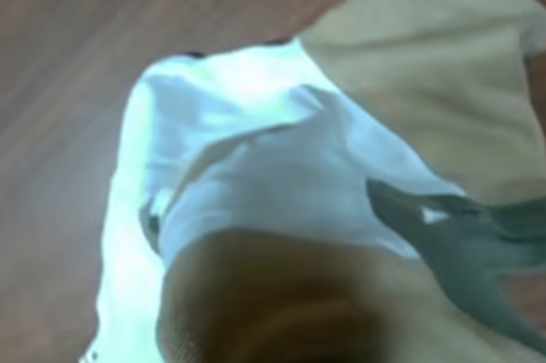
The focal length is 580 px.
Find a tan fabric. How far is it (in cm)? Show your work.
Location: (424, 44)
Endpoints: (408, 140), (531, 0)
Size in pixels = sqrt((531 - 408)**2 + (140 - 0)**2) = 186 px
Actual size ~ 6.9 cm
Depth = focal length * actual size / size in pixels = 580 * 6.9 / 186 = 21.5 cm
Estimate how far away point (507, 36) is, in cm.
21.9
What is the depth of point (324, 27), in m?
0.260
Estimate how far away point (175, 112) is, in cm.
30.0
